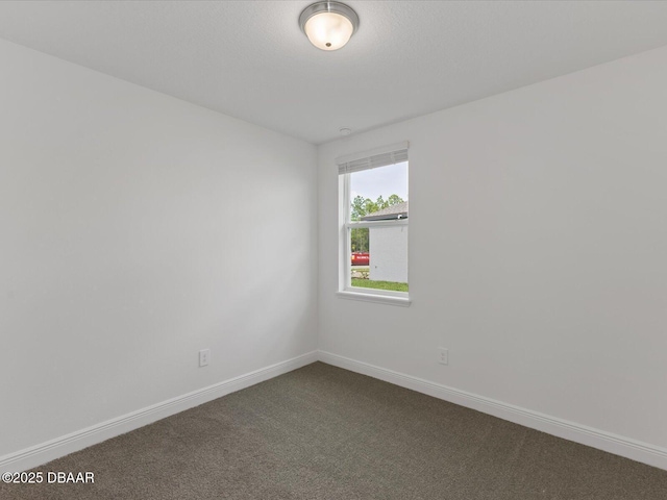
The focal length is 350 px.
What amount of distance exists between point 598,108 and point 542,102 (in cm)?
33

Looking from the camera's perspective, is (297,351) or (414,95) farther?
(297,351)

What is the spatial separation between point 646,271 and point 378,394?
6.68ft

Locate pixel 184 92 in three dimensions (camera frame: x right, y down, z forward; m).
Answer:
(-1.08, -1.15, 2.53)

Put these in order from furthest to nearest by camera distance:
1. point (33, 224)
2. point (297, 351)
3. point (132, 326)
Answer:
point (297, 351) > point (132, 326) > point (33, 224)

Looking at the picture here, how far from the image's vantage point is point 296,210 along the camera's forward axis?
3592 millimetres

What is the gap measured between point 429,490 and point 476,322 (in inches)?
49.9

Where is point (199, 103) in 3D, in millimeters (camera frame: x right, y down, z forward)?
(-1048, -1146, 2725)

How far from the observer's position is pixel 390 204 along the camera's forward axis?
3359 mm

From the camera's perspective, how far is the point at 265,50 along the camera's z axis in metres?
1.99

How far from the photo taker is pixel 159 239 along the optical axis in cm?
254

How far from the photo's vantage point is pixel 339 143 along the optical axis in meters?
3.60

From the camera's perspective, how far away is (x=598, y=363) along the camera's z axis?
2188mm

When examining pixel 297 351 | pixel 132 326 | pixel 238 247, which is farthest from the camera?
pixel 297 351

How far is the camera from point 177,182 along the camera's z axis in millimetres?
2637

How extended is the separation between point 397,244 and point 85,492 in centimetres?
273

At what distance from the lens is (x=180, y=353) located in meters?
2.66

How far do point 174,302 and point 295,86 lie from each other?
71.2 inches

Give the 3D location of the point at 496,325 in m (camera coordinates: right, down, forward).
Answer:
(1.21, 0.56, 2.59)

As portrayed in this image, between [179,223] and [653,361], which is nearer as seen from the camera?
[653,361]

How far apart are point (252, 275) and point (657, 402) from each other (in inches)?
115

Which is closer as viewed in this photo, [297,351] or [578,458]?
[578,458]

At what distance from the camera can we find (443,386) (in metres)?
2.86
